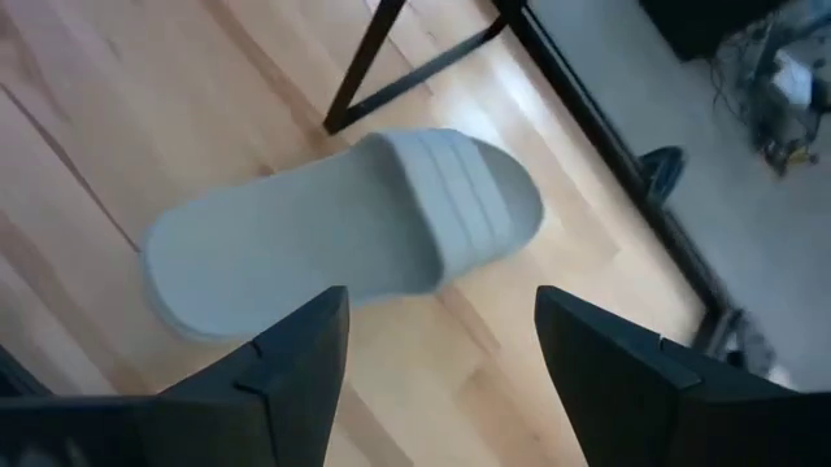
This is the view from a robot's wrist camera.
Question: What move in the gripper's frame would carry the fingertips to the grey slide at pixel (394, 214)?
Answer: 0.025 m to the left / 0.031 m down / 0.171 m forward

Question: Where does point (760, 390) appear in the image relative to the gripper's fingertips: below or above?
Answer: below

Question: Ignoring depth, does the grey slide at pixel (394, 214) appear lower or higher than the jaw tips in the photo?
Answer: higher

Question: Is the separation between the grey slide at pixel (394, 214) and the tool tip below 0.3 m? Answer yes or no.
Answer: yes

